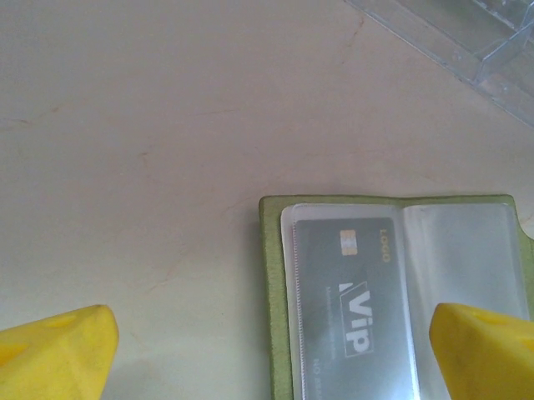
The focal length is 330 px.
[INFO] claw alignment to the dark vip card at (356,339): 3.7 centimetres to the right, 4.3 centimetres down.
